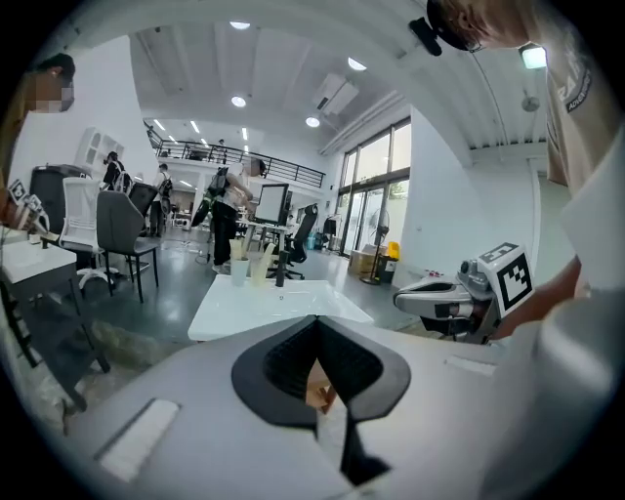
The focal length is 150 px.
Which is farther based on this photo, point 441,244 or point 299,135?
point 299,135

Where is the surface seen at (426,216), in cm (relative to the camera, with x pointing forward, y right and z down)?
(231.9, 207.4, -58.1)

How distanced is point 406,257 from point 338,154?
5.00 meters

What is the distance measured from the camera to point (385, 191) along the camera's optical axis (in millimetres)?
3596

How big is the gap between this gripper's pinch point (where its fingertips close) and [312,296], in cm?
57.5

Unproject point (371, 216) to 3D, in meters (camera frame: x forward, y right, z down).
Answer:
(4.063, 1.669, -0.910)

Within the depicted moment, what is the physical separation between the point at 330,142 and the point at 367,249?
466.6 cm

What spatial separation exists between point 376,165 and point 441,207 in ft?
8.77

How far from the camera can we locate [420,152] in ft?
7.77

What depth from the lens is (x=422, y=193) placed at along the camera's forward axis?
2.40 m

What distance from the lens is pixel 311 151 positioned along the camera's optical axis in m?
5.78

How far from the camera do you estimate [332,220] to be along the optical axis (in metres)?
5.33

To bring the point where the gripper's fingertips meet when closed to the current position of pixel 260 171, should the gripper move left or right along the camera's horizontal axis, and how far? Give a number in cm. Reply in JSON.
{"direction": "left", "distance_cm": 65.5}

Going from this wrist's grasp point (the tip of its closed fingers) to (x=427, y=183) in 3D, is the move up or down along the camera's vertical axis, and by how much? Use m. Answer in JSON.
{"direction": "up", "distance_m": 1.290}

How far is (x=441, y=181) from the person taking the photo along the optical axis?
2.02 m

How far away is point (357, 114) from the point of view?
4.01 metres

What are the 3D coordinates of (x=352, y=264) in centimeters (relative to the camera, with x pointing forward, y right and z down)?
(331.8, 87.9, 37.6)

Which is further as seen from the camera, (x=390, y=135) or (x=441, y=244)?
(x=390, y=135)

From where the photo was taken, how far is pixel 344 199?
5.31 metres

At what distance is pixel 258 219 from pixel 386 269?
2464mm

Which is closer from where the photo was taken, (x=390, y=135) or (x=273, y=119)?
(x=390, y=135)

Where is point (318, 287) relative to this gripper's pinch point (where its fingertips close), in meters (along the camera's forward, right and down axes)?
(0.655, 0.019, 0.157)

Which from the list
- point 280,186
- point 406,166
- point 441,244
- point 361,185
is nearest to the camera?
point 280,186

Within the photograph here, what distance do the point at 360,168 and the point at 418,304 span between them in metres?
5.50

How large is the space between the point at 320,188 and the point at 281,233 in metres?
5.34

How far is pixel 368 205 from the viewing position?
13.767 ft

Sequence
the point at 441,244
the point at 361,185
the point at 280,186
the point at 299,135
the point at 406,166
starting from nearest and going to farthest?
the point at 280,186
the point at 441,244
the point at 406,166
the point at 361,185
the point at 299,135
